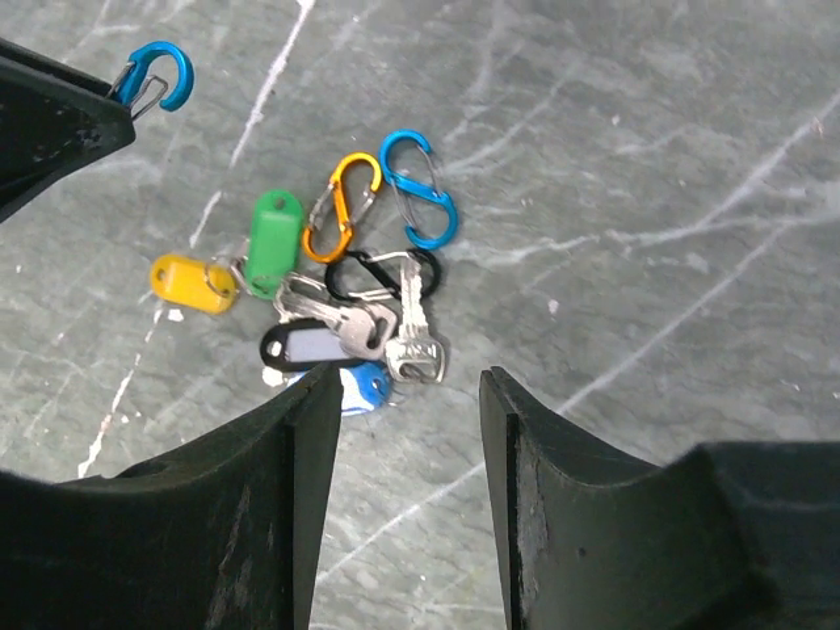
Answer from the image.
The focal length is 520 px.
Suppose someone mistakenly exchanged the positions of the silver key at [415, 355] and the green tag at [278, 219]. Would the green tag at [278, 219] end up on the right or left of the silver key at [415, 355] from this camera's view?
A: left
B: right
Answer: B
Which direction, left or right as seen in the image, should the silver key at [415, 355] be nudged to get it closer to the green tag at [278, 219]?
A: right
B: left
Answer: B
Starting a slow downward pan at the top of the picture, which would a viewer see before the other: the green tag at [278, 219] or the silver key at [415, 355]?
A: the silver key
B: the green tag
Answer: B
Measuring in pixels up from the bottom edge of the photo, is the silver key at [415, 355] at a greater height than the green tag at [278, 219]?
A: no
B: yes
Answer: A
